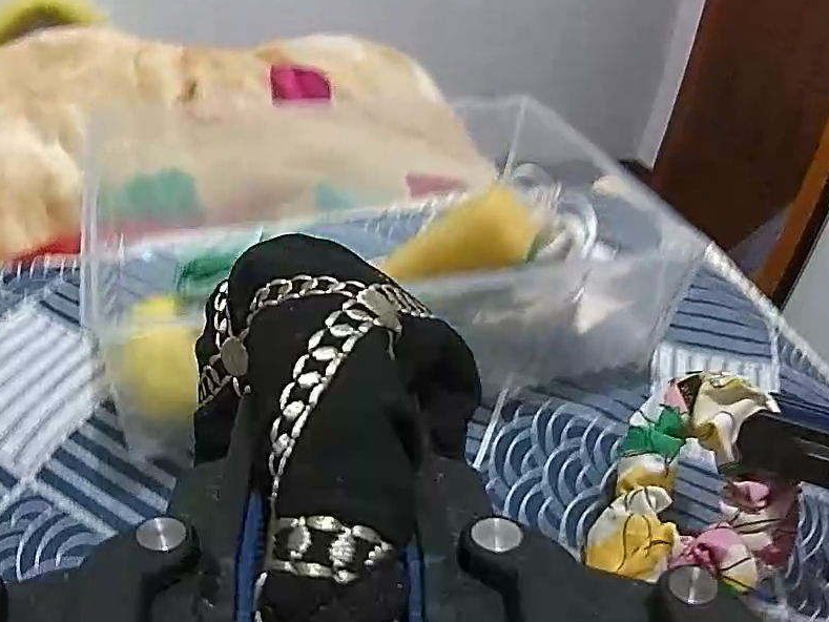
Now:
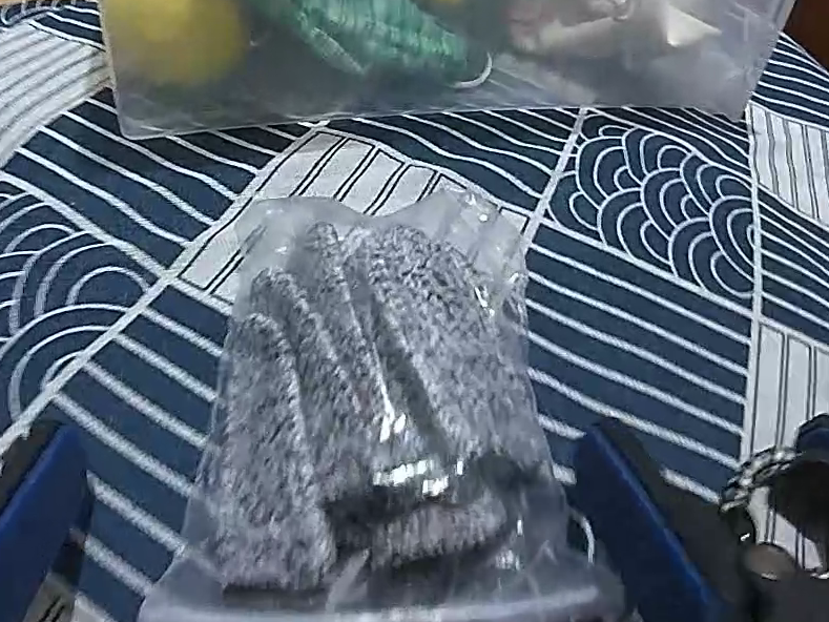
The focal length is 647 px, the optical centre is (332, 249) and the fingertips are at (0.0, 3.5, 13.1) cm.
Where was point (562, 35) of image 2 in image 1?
[489, 322]
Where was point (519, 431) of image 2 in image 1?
out of view
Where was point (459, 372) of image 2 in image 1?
out of view
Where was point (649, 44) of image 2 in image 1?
[562, 334]
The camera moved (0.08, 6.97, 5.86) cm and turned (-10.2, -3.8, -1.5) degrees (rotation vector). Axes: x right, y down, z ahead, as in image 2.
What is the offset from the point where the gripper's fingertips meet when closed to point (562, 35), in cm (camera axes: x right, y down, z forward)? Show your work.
Same point in image 1: (489, 322)
Lens distortion: too large to triangulate
Depth by eye ≈ 19.7 cm
Right of the camera ≈ 7.6 cm
Down from the camera ≈ -7.1 cm
From the fingertips = (right, down, depth) - fingertips = (7.6, -7.1, 19.7) - (0.0, 3.5, 13.1) = (7.6, -10.6, 6.6) cm
Is that point where the fingertips would close? no
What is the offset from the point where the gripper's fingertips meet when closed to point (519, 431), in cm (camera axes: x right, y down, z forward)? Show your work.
Same point in image 1: out of view, so can't triangulate
Depth by eye ≈ 11.3 cm
Right of the camera ≈ 3.5 cm
Down from the camera ≈ 3.4 cm
From the fingertips = (right, down, depth) - fingertips = (3.5, 3.4, 11.3) - (0.0, 3.5, 13.1) = (3.5, -0.1, -1.8) cm
Is that point where the fingertips would close? maybe
